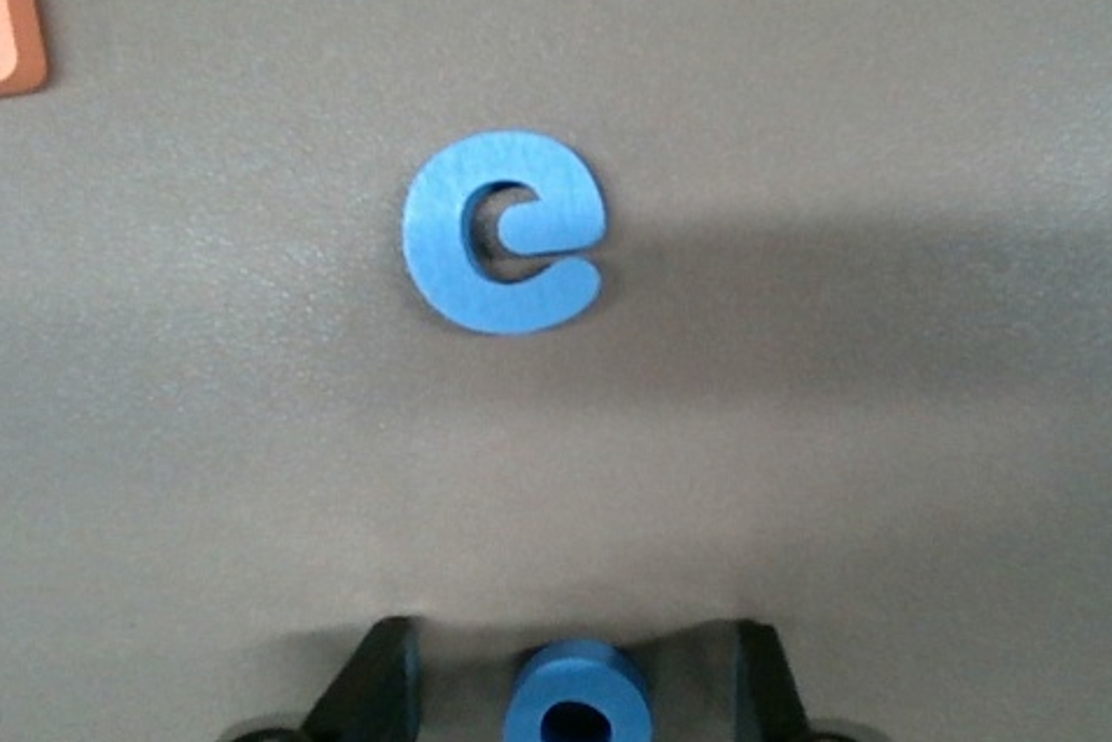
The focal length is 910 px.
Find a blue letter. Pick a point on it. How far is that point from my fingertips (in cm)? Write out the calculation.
Where the fingertips would meet: pixel (575, 692), depth ≈ 16.4 cm
Blue letter: pixel (497, 159), depth ≈ 14.0 cm
Ahead = object depth - fingertip depth = 14.0 - 16.4 = -2.4 cm
Right of the fingertips ≈ -1.0 cm
Down from the fingertips ≈ -9.2 cm
Total distance = √(ahead² + right² + down²) = √((-2.4)² + (-1.0)² + (-9.2)²) = 9.6 cm
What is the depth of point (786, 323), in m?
0.150
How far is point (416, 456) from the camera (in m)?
0.151
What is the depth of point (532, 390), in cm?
15.0
